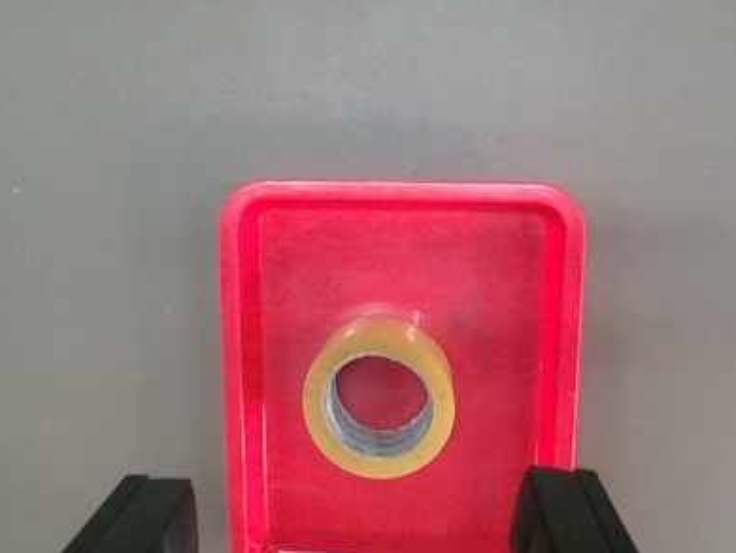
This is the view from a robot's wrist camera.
please estimate depth for the tape near (380, 412)
[A] 23 inches
[B] 108 inches
[C] 11 inches
[D] 50 inches
[A]
For the log: distance between the tape near (380, 412) and point (614, 348)?
[A] 2 inches
[B] 4 inches
[C] 1 inch
[D] 7 inches
[D]
How far is point (659, 14) from me, looking through this camera?
[A] 20 inches
[B] 13 inches
[A]
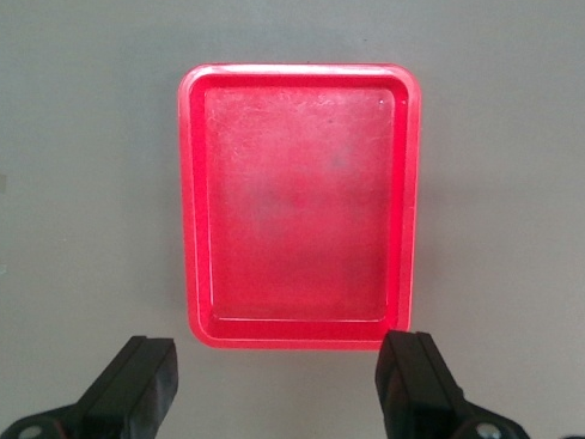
please estimate depth for the empty red tray near (298, 73)
[A] 20 inches
[B] 31 inches
[A]
For the log: distance between point (78, 291) and point (568, 110)?
[A] 36 inches
[B] 25 inches
[C] 53 inches
[B]
How far is point (352, 437) from me, looking through this camera?
[A] 46 inches
[B] 25 inches
[B]
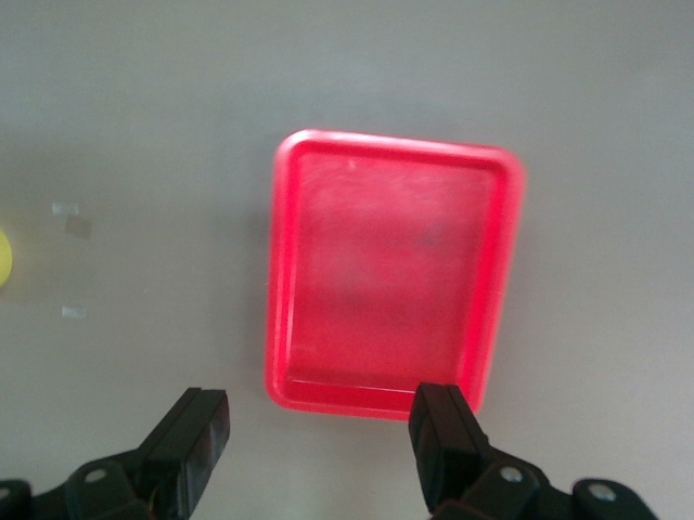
please estimate depth for the red tray near (390, 270)
[A] 34 inches
[B] 57 inches
[C] 20 inches
[D] 12 inches
[C]
For the log: distance between point (509, 177) and point (672, 213)?
[A] 8 inches
[B] 18 inches
[A]
How far is point (205, 130) from me, looking through this camera?
[A] 18 inches
[B] 8 inches
[C] 12 inches
[D] 5 inches
[A]
